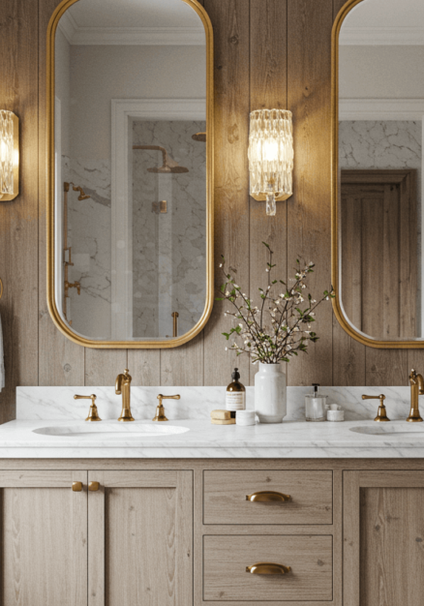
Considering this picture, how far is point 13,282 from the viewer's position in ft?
8.76

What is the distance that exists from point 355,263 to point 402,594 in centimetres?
109

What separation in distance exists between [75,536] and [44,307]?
2.81 ft

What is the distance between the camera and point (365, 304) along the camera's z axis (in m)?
2.57

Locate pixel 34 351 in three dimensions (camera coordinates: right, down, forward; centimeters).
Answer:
(-62, 17, 265)

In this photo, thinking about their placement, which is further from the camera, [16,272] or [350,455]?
[16,272]

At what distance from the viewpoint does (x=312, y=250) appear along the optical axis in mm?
2603

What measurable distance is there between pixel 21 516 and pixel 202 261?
1018mm

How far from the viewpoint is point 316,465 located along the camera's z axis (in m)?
2.09

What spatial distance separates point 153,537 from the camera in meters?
2.11

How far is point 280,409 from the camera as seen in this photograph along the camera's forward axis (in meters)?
2.43

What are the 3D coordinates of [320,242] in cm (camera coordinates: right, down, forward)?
(38, -21, 260)

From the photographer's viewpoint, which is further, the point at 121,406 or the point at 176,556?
the point at 121,406

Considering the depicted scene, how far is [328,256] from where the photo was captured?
2599 mm

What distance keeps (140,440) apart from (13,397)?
2.40 feet

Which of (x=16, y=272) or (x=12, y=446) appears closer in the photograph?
(x=12, y=446)

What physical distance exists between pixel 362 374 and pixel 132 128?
1163 millimetres

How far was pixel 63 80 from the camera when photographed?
266 cm

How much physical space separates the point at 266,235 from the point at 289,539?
105 cm

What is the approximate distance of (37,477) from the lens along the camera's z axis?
7.03ft

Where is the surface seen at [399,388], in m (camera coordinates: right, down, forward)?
(0.65, 0.30, 2.54)
